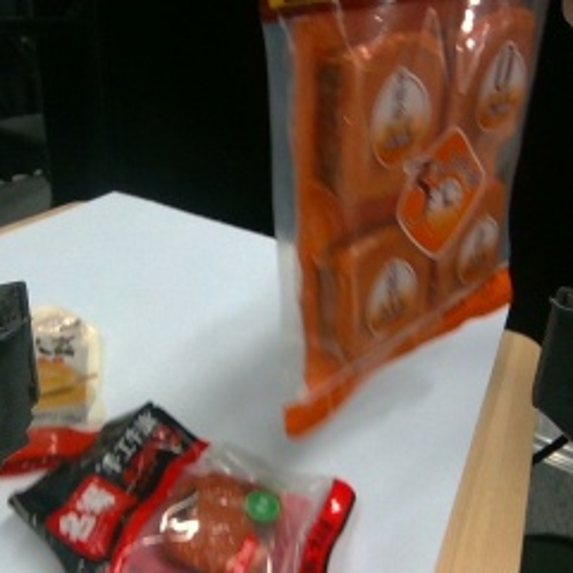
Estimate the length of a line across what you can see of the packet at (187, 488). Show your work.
True span ≈ 16.9 cm
Edge pixels: (29, 488), (349, 488)
Span in the image = 349 - 29 = 320 px
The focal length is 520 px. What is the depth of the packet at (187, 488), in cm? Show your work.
Depth = focal length × true span / span in the image = 520 × 16.9 / 320 = 27.5 cm
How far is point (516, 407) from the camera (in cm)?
40.3
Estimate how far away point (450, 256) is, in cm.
25.9
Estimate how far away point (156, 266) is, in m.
0.526
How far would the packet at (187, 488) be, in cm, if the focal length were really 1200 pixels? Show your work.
Depth = focal length × true span / span in the image = 1200 × 16.9 / 320 = 63.4 cm
